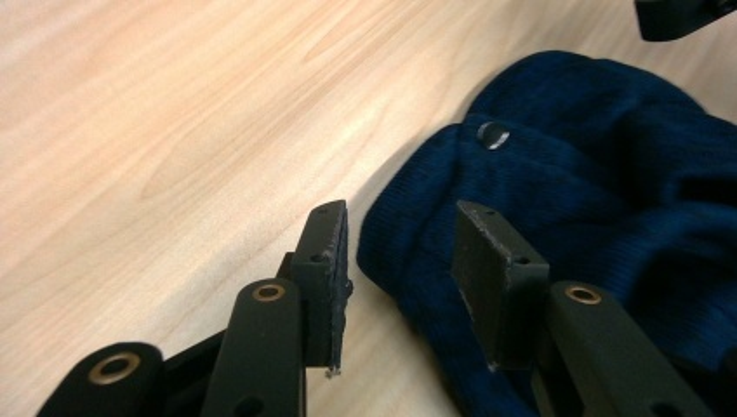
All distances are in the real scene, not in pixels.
[INFO] dist point (708, 350) to point (58, 98): 257 millimeters.
[INFO] dist point (454, 374) to point (734, 254): 101 millimeters.
[INFO] dist point (617, 181) to point (409, 103): 101 millimeters.
[INFO] nearest to cam (point (409, 103)|point (708, 350)): Point (708, 350).
[INFO] point (617, 181) z-depth: 166 millimeters.
[INFO] depth at point (454, 374): 127 millimeters.
[INFO] camera-to-point (734, 254) distance: 124 millimeters.
[INFO] depth at point (190, 297): 145 millimeters.
